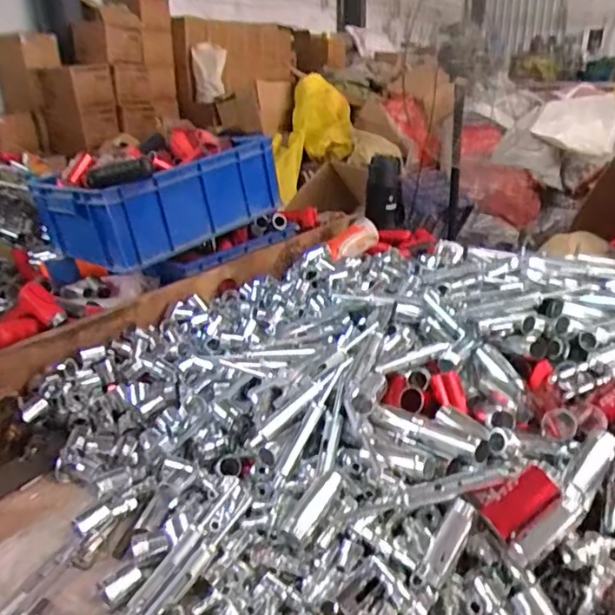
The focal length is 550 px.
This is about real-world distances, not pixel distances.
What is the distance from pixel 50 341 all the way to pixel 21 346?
4.4 centimetres

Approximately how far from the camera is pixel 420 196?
8.027 ft

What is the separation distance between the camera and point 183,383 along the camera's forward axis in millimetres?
738

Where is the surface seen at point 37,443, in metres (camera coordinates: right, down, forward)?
(-0.337, 0.170, 0.683)

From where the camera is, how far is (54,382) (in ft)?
2.447

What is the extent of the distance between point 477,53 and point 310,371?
1857 millimetres

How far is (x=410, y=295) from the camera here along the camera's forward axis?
2.530ft

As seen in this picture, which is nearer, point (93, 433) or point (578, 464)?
point (578, 464)

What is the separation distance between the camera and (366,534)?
1.523 ft

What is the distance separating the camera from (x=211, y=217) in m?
1.045

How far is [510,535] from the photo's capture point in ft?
1.424

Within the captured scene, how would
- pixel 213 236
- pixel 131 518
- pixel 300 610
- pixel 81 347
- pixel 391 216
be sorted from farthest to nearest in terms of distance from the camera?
pixel 391 216, pixel 213 236, pixel 81 347, pixel 131 518, pixel 300 610

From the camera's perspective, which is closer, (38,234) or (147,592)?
(147,592)

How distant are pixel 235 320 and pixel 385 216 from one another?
0.637 metres

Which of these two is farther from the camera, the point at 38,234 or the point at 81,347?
the point at 38,234

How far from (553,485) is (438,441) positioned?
0.361ft

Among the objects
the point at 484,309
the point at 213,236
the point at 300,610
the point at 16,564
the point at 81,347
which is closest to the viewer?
the point at 300,610

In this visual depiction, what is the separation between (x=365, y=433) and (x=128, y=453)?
0.301 m

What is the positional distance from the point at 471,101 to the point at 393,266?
1601 mm

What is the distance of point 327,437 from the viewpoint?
55.9 centimetres

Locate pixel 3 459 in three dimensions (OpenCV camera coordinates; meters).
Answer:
(-0.349, 0.174, 0.626)

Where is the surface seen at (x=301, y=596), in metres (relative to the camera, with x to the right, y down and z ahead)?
(-0.005, 0.245, 0.462)

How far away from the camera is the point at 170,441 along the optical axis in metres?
0.656
